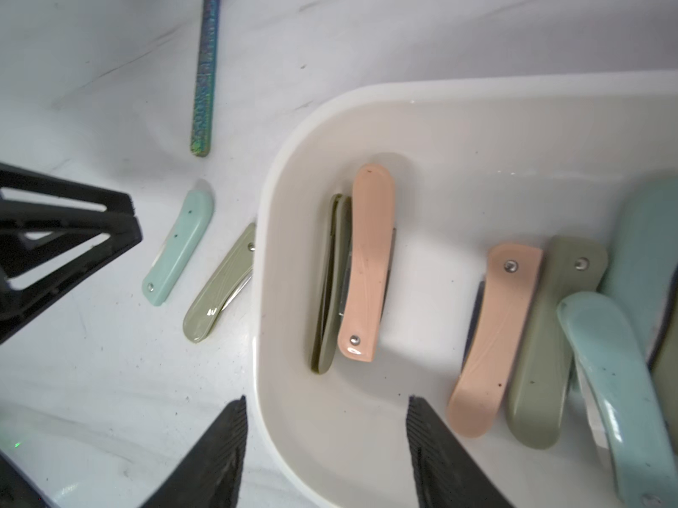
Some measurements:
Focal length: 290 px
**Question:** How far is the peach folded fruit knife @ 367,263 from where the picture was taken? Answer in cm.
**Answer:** 15.5

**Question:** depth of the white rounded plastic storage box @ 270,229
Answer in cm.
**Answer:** 12.4

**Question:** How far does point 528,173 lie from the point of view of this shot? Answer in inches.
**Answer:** 5.8

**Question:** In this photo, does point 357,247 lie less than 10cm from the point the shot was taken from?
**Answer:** no

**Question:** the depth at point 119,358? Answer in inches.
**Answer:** 9.8

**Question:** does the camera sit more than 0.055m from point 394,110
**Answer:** yes

